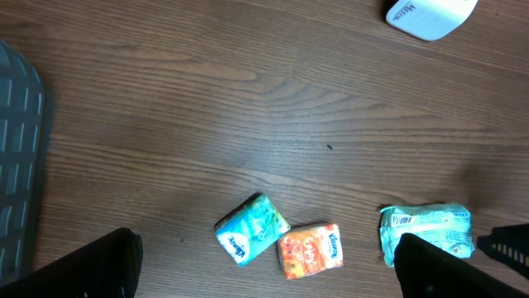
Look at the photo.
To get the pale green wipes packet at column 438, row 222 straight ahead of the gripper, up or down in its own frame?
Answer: Down.
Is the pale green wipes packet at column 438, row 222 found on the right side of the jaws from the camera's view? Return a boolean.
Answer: True
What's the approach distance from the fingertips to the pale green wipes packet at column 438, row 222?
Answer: Approximately 19.5 cm.
